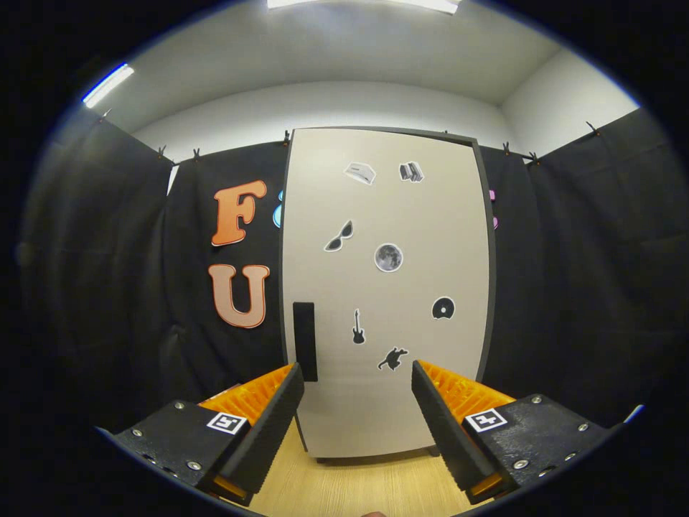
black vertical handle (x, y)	(x=304, y=340)
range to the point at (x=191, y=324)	86.2 centimeters.
